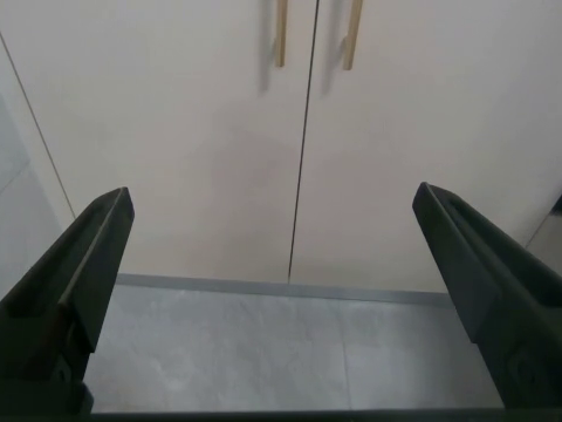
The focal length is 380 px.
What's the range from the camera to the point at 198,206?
646 millimeters from the camera.
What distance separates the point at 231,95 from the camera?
Depth: 513 millimeters.
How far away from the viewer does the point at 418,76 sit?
That's 494 millimeters.
